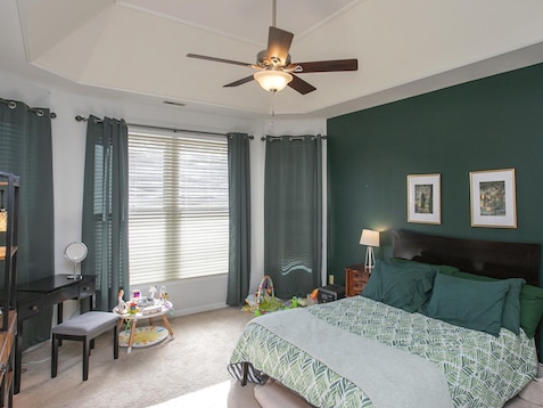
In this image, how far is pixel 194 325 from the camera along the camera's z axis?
4.64 metres

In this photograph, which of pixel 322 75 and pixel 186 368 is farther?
pixel 322 75

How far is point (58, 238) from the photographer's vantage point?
4.24 meters

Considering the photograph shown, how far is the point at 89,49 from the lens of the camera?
370 cm

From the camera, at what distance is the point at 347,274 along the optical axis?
4554 millimetres

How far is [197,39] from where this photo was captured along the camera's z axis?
155 inches

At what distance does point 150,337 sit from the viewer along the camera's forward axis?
4.17 metres

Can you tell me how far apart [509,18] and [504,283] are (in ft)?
7.00

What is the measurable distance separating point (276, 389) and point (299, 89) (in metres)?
2.46

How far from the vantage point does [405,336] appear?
104 inches

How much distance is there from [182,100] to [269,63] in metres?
2.19

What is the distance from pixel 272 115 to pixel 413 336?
135 inches

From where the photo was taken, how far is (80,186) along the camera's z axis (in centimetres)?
437

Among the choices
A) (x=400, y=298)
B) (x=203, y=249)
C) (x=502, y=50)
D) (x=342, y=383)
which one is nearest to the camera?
(x=342, y=383)

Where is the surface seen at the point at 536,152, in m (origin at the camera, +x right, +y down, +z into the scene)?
(2.38, -0.46, 3.01)

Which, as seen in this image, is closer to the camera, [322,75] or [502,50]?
[502,50]

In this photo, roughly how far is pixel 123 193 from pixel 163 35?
1.86 meters

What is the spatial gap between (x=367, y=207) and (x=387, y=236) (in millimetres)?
487

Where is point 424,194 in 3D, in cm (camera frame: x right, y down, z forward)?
(175, -11, 398)

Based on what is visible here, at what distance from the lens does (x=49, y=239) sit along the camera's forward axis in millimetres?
4054

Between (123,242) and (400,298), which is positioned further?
(123,242)

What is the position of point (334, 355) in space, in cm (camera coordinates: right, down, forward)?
(42, 99, 237)

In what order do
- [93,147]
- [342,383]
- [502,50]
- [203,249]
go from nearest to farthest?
[342,383], [502,50], [93,147], [203,249]
